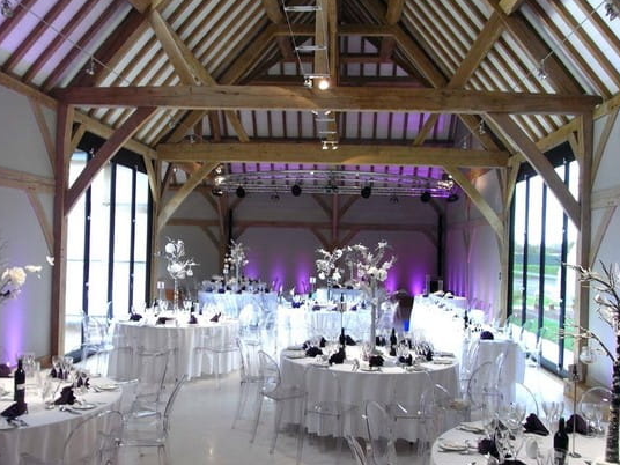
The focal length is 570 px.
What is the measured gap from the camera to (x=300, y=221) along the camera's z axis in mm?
20848

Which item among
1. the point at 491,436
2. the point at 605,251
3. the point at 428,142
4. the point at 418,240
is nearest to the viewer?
the point at 491,436

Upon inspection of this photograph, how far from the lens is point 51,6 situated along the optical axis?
6944mm

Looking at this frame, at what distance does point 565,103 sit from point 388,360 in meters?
4.78

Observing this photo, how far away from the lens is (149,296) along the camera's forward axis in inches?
537

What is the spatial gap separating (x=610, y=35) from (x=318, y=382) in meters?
5.24

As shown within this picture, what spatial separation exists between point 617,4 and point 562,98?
2.16 meters

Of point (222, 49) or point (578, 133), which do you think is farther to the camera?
point (222, 49)

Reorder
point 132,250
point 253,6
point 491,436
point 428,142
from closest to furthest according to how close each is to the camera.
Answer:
point 491,436
point 253,6
point 132,250
point 428,142

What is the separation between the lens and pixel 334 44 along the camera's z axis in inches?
387

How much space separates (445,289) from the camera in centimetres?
1978

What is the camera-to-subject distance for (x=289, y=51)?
1363cm

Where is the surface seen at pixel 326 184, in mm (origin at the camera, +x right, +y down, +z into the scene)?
(566, -1615, 19166)

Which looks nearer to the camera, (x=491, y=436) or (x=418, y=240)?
(x=491, y=436)

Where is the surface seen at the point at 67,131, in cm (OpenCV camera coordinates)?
(-365, -152, 863)

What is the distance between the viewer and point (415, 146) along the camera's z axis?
13.3 metres

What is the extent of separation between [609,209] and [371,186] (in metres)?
10.4

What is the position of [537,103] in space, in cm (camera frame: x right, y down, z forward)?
(331, -188, 824)

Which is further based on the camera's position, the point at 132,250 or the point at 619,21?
the point at 132,250

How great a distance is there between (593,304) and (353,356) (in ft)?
12.9

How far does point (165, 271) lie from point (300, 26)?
33.4 feet

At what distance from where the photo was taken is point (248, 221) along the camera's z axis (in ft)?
68.5

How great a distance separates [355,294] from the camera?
15955 mm
